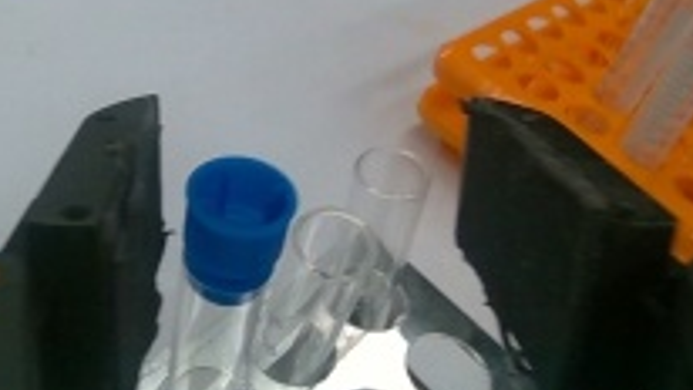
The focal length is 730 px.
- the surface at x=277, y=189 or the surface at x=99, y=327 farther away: The surface at x=277, y=189
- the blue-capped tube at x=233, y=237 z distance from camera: 4.0 inches
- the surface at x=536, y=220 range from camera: 3.5 inches
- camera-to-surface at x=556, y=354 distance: 3.4 inches
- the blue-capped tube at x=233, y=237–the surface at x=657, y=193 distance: 8.3 inches
